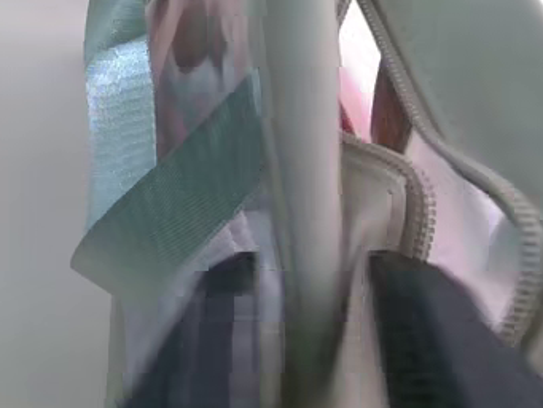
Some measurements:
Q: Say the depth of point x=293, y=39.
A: It's 102 millimetres away.
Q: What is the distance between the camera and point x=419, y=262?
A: Close to 93 millimetres.
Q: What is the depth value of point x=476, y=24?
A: 133 millimetres.
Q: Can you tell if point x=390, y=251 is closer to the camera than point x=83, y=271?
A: yep
